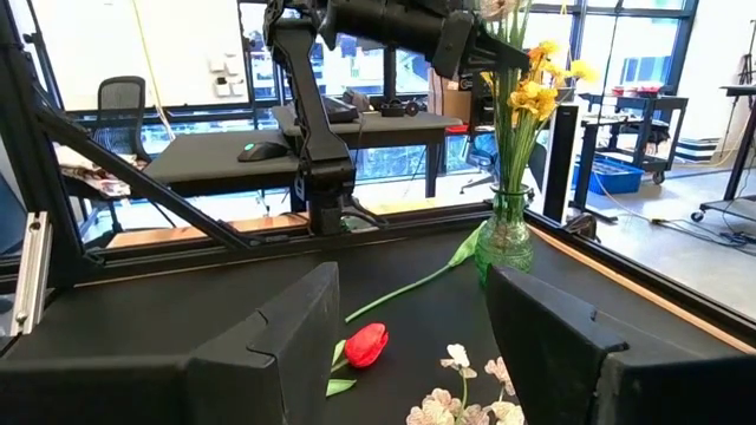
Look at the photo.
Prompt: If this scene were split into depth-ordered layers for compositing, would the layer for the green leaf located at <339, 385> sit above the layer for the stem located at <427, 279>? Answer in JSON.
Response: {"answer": "yes"}

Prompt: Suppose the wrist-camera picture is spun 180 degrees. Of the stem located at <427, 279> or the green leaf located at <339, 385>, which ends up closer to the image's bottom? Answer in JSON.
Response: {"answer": "the stem"}

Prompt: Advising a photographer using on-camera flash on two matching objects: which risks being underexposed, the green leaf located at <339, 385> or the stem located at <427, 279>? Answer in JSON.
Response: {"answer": "the stem"}

